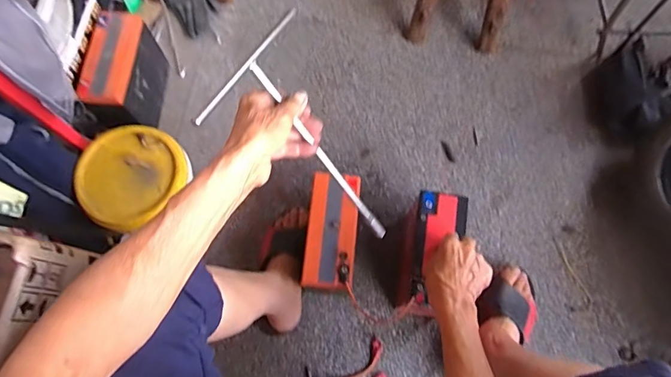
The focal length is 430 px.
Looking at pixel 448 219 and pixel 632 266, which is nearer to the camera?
pixel 448 219

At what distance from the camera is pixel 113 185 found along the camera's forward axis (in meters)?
0.705

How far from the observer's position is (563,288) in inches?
32.57

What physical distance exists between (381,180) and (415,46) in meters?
0.326

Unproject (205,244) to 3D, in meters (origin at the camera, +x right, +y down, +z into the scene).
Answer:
(-0.114, 0.049, 0.382)

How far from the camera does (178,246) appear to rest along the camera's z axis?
1.182ft

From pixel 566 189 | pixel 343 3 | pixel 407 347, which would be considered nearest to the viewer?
pixel 407 347

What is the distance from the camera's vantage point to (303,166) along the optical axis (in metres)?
0.909

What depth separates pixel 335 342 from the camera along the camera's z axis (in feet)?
2.624

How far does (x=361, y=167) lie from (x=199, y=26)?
48.5 centimetres

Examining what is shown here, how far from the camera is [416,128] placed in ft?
3.014

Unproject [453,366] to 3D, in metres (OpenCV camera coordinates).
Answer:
(0.128, 0.194, 0.472)

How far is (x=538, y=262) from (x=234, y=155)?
0.686m

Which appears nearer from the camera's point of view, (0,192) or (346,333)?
(0,192)

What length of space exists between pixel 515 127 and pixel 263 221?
56.4cm

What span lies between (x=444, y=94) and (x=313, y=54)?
0.302 m

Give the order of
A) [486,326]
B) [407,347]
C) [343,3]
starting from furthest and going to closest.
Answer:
1. [343,3]
2. [407,347]
3. [486,326]

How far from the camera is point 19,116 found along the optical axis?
616 millimetres

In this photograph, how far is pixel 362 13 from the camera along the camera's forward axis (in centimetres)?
100.4

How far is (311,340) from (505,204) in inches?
18.31

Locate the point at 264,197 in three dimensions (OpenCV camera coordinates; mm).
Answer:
(-144, 18, 879)

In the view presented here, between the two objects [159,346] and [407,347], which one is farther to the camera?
[407,347]

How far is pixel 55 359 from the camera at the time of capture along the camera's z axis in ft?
0.990
